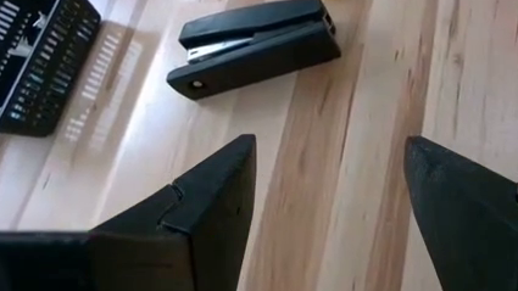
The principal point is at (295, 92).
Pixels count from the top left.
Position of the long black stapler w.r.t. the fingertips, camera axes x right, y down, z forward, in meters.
-0.035, -0.047, 0.151
